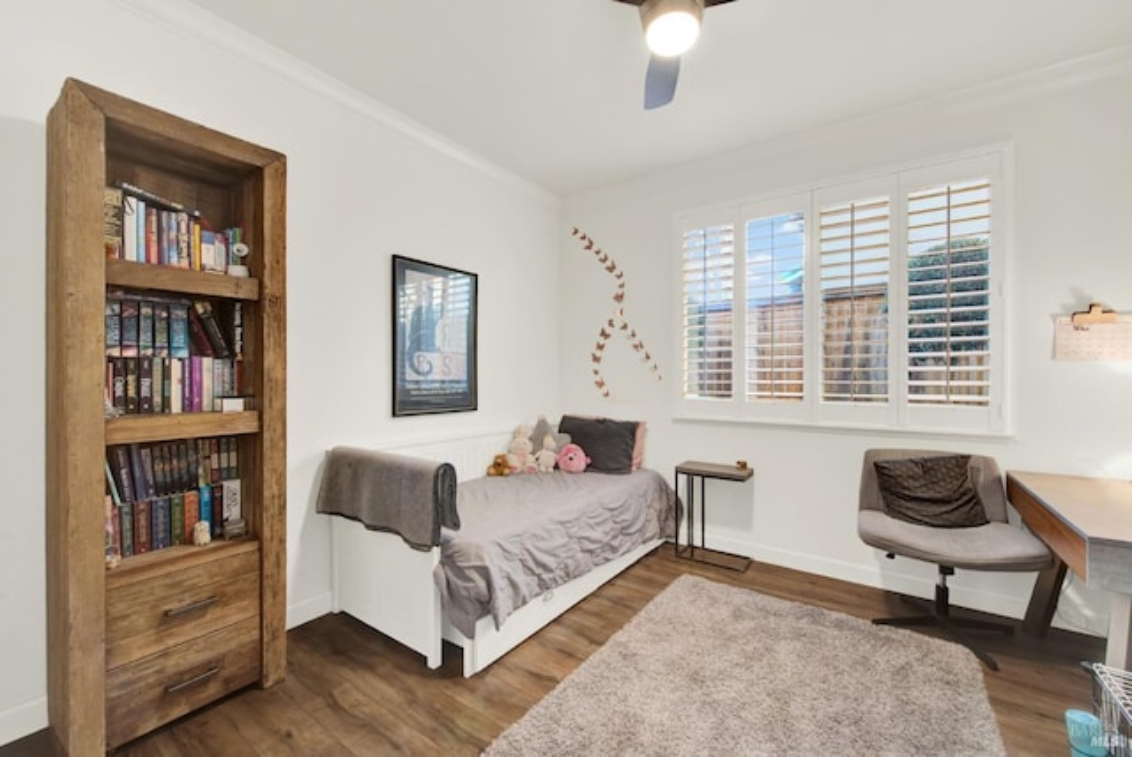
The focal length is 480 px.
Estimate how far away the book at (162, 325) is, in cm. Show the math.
Endpoints: (161, 300), (162, 357)
Physical size ≈ 21.4 cm
Size in the image = √((162 − 161)² + (357 − 300)²) = 57 px
Distance = focal length × physical size ÷ size in the image = 480 × 21.4 ÷ 57 = 180.2 cm
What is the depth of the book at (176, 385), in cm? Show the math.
Endpoints: (175, 358), (175, 413)
Physical size ≈ 20.7 cm
Size in the image = 413 − 358 = 55 px
Distance = focal length × physical size ÷ size in the image = 480 × 20.7 ÷ 55 = 180.7 cm
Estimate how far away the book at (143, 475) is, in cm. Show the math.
Endpoints: (139, 444), (145, 498)
Physical size ≈ 20.0 cm
Size in the image = √((145 − 139)² + (498 − 444)²) = 54 px
Distance = focal length × physical size ÷ size in the image = 480 × 20.0 ÷ 54 = 177.8 cm
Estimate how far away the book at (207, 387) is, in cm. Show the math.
Endpoints: (207, 357), (207, 411)
Physical size ≈ 21.5 cm
Size in the image = 411 − 357 = 54 px
Distance = focal length × physical size ÷ size in the image = 480 × 21.5 ÷ 54 = 191.1 cm
